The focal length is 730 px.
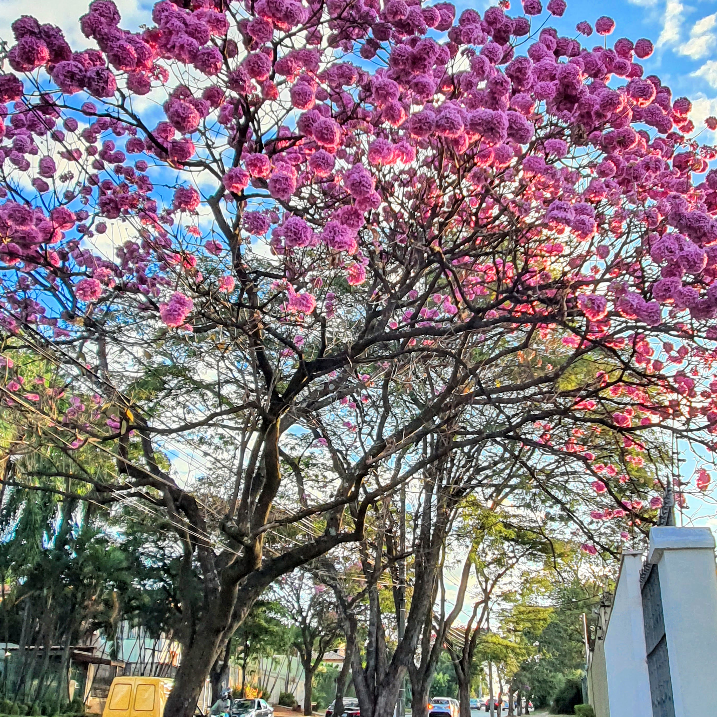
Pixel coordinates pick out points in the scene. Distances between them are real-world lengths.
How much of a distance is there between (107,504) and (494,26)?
6806mm

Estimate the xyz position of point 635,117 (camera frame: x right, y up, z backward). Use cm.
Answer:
(230, 200, -606)

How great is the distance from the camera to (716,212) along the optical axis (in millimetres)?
6317

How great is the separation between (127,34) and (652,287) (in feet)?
12.9

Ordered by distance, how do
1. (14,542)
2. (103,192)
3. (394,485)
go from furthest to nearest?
1. (14,542)
2. (394,485)
3. (103,192)

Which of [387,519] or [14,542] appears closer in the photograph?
[387,519]

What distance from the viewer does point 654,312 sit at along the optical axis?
5.09m

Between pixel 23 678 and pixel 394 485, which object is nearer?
pixel 394 485

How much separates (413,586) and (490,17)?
14.0 m

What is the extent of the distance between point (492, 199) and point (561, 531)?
10.9 m

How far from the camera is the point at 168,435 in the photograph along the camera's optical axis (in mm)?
8979

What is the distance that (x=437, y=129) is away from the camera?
4.80 metres

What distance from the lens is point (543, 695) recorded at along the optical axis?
2183 inches

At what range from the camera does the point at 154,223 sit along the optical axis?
5676 mm

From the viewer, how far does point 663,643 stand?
391cm

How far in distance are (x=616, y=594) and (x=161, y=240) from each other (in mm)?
5215

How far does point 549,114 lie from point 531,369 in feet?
10.9

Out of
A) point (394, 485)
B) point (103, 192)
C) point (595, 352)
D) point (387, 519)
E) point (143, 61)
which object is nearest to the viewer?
point (143, 61)

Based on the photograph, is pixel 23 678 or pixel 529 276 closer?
pixel 529 276

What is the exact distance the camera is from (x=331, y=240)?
4.74m

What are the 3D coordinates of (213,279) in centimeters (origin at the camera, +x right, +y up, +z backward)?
(-127, 69, -652)

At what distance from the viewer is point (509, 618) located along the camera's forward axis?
2657cm

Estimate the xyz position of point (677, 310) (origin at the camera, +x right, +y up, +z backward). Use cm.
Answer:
(238, 36, -541)
